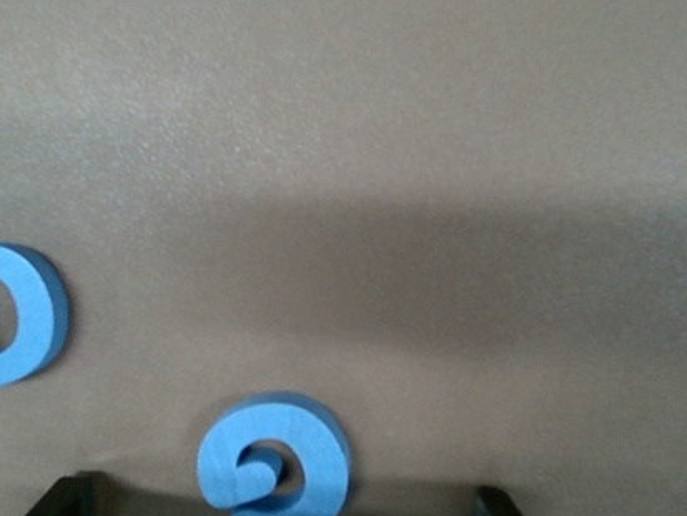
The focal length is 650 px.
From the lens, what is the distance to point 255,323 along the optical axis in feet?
0.46

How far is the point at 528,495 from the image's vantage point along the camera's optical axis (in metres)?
0.14

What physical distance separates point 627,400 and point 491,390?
2.9 cm

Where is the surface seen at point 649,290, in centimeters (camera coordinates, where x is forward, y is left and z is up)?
(13.5, -6.3, -0.7)

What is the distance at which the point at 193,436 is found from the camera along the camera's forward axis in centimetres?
14.2

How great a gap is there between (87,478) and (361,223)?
0.09 m

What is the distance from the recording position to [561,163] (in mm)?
133

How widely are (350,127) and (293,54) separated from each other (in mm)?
19

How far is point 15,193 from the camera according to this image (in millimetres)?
138

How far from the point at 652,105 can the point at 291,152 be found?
0.07 m

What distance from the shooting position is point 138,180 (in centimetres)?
13.7

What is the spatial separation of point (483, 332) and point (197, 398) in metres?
0.06

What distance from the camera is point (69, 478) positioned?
142mm

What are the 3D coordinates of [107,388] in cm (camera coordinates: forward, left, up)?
(14.1, 5.3, -2.9)

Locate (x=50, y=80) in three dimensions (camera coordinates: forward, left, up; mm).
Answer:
(136, 62, 38)

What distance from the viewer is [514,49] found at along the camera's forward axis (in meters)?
0.13

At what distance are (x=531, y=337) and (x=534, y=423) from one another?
19 mm

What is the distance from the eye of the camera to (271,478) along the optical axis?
13.5 cm
